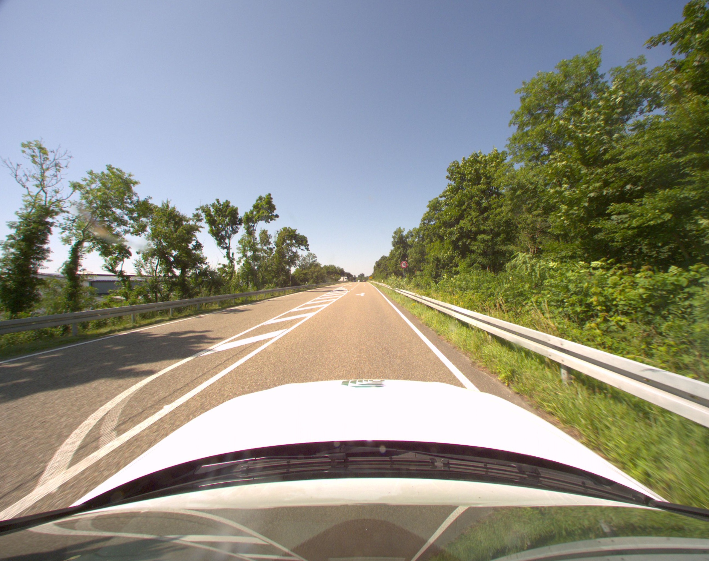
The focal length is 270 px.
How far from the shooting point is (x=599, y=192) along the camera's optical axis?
24.2ft

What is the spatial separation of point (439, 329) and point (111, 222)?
15.6 metres

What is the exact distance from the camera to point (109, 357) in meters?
5.59

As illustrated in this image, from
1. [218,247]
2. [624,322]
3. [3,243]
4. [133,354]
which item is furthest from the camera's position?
[218,247]

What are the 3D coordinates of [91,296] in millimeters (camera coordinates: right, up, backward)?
(-14570, -924, -14433)

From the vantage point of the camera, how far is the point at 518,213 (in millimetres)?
18906

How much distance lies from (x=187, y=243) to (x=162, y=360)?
17.7m

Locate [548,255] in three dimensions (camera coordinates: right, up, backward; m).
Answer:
(6.78, 0.84, -9.54)

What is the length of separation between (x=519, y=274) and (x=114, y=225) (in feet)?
62.7

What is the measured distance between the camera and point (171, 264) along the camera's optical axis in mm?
18378

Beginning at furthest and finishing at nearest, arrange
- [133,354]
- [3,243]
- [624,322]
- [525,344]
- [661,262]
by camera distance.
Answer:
[3,243] > [661,262] > [133,354] > [624,322] > [525,344]

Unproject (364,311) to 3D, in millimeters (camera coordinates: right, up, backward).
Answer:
(235, -1518, -12652)

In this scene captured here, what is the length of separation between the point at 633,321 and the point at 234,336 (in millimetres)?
9302

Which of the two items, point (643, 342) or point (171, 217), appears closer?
point (643, 342)

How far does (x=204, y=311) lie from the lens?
13664mm

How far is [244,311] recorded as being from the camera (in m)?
13.8

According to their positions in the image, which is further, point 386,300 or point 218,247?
point 218,247

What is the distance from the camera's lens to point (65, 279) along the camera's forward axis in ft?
39.1

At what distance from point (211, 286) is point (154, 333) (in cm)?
1783

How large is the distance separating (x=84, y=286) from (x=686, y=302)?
19.9m

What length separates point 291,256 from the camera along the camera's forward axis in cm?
4401

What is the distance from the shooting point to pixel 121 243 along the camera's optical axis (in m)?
14.9

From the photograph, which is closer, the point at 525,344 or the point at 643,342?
the point at 525,344
